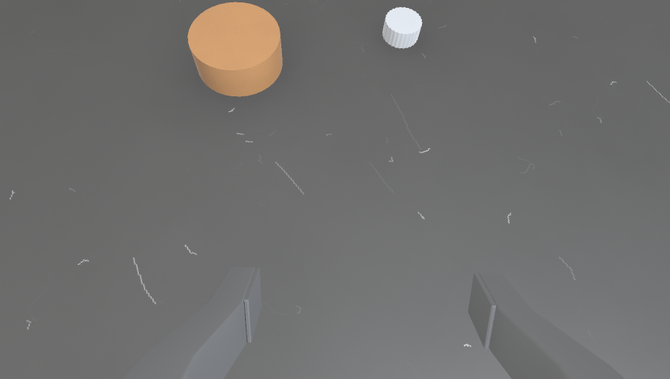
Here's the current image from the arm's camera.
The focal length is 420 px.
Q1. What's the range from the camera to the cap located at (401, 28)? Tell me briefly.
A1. The camera sees the cap located at (401, 28) at a depth of 24.3 centimetres.

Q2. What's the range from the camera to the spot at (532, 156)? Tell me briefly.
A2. The camera sees the spot at (532, 156) at a depth of 22.3 centimetres.

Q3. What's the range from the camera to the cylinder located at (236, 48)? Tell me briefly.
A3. The camera sees the cylinder located at (236, 48) at a depth of 21.7 centimetres.

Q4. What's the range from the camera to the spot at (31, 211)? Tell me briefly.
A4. The camera sees the spot at (31, 211) at a depth of 19.6 centimetres.

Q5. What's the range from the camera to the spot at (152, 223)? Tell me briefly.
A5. The camera sees the spot at (152, 223) at a depth of 19.6 centimetres.

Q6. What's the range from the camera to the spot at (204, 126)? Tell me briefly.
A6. The camera sees the spot at (204, 126) at a depth of 22.0 centimetres.

